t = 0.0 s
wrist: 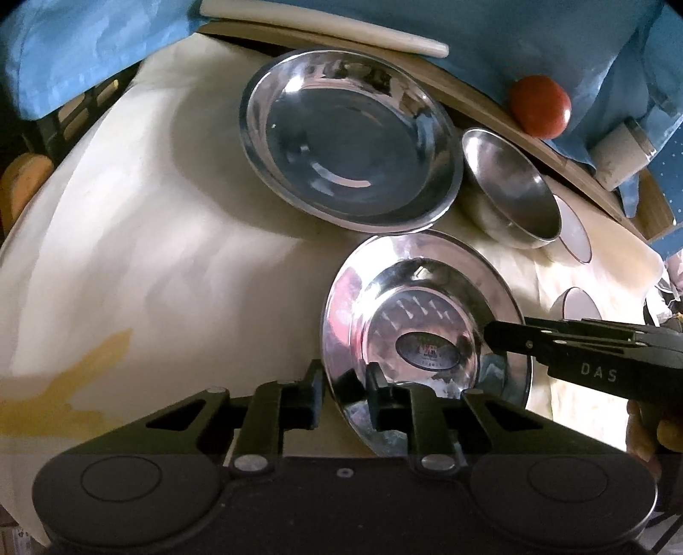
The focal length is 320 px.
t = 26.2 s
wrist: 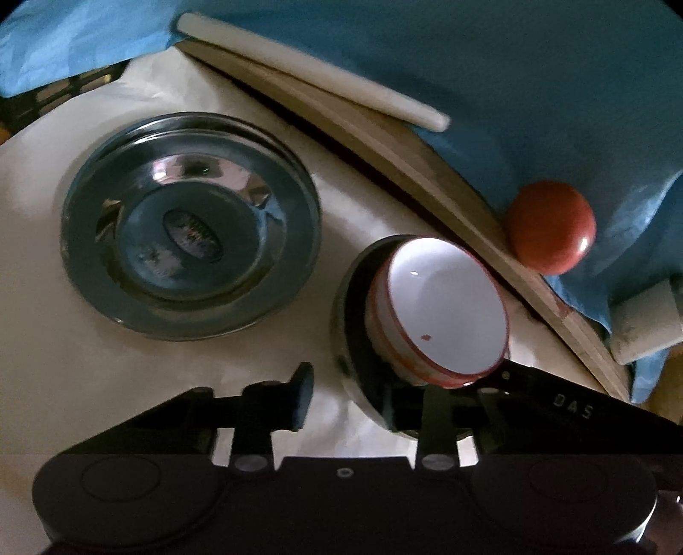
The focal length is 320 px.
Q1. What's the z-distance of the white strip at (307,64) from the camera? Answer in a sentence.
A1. The depth is 19.6 centimetres.

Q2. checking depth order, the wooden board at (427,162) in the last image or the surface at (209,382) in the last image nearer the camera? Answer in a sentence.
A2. It's the surface at (209,382) in the last image.

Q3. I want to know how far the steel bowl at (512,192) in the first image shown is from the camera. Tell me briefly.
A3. 28.9 centimetres from the camera.

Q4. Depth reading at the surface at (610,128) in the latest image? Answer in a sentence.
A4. It's 14.8 centimetres away.

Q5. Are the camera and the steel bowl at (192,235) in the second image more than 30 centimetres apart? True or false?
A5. false

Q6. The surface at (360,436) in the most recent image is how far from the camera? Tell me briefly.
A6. 16.9 centimetres, roughly.

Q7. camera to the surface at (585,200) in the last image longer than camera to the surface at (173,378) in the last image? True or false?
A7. true

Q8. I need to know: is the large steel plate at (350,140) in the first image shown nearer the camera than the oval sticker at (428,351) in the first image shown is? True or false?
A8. false

